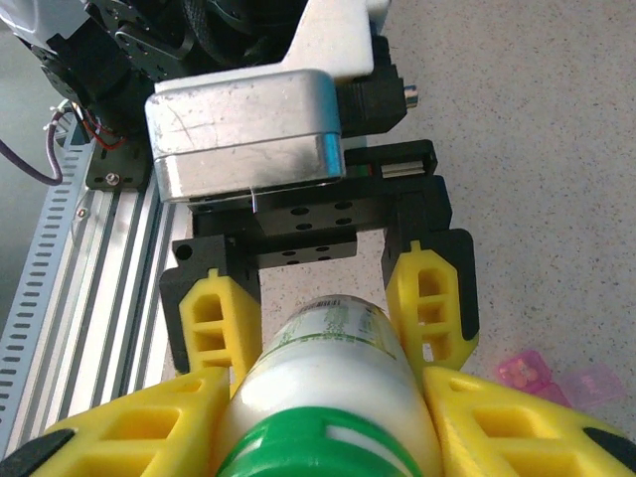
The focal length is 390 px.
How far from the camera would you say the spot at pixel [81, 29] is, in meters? It's 0.339 meters away.
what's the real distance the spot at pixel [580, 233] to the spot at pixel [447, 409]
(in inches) My estimate is 15.8 inches.
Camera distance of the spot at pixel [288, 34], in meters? It's about 0.155 meters away.
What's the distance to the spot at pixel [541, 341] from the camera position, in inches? Roughly 14.0 inches.
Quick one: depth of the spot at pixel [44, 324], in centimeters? The depth is 39.2 centimeters.
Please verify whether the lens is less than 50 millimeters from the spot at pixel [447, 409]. no
